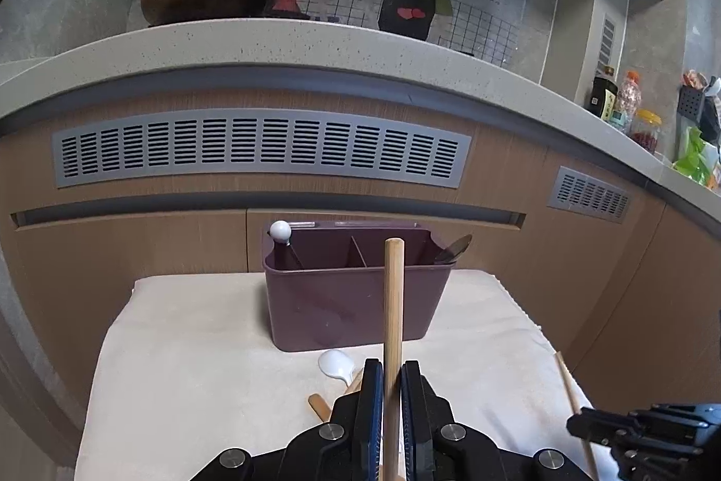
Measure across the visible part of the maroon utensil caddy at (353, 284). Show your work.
Physical span ≈ 17.7 cm
Endpoints: (266, 288), (447, 280)
Span in pixels = √((447 - 266)² + (288 - 280)²) = 181 px
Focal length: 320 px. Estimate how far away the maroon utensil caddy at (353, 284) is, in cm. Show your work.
Depth = focal length × physical span / span in pixels = 320 × 17.7 / 181 = 31.3 cm
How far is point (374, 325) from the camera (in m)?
0.337
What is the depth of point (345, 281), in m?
0.286
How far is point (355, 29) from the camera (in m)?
0.266
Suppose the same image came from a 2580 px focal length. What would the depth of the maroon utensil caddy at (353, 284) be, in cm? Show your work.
Depth = focal length × physical span / span in pixels = 2580 × 17.7 / 181 = 252.3 cm
